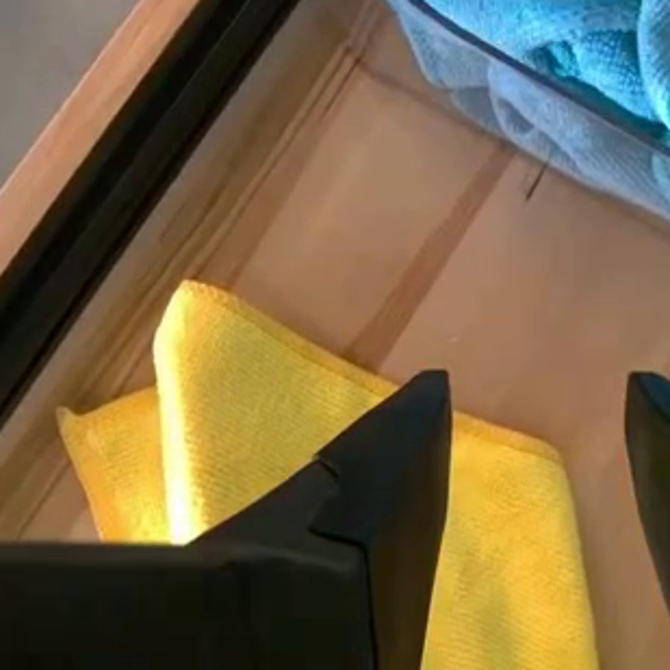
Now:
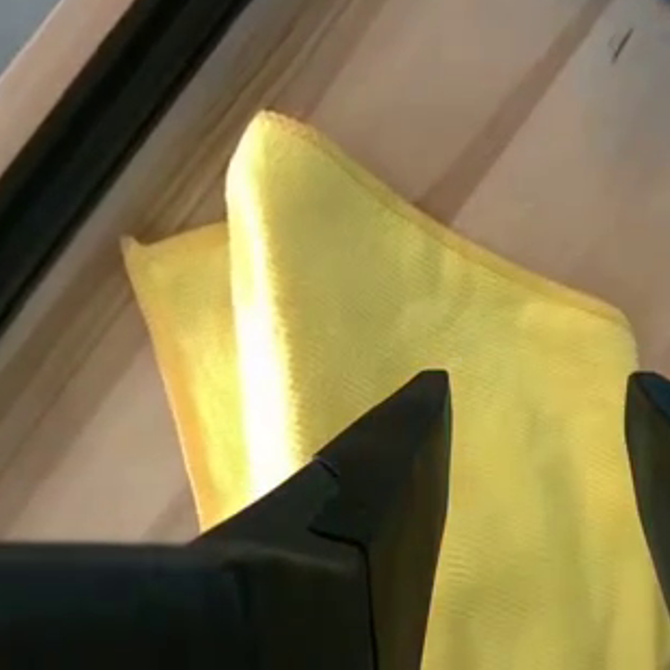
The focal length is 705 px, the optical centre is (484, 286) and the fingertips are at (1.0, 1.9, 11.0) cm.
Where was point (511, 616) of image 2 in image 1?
out of view
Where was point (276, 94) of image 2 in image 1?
[199, 266]
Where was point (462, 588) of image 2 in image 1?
out of view
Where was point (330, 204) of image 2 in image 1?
[251, 366]
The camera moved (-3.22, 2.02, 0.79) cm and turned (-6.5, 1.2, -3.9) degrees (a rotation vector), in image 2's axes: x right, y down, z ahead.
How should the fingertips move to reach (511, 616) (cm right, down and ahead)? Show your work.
Match in image 1: out of view, so can't triangulate
Depth ~ 21.6 cm
Right of the camera = (x - centre x) * depth / focal length = (511 - 484) * 21.6 / 705 = 0.8 cm
Down from the camera = (y - centre y) * depth / focal length = (616 - 286) * 21.6 / 705 = 10.1 cm
Offset = (right, down, depth) - fingertips = (0.8, 10.1, 21.6) - (1.0, 1.9, 11.0) = (-0.2, 8.2, 10.6) cm
Between the fingers? no
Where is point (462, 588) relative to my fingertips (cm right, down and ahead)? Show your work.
Match in image 1: out of view, so can't triangulate
Depth ~ 21.3 cm
Right of the camera = (x - centre x) * depth / focal length = (462 - 484) * 21.3 / 705 = -0.7 cm
Down from the camera = (y - centre y) * depth / focal length = (588 - 286) * 21.3 / 705 = 9.1 cm
Offset = (right, down, depth) - fingertips = (-0.7, 9.1, 21.3) - (1.0, 1.9, 11.0) = (-1.7, 7.2, 10.3) cm
Between the fingers? no
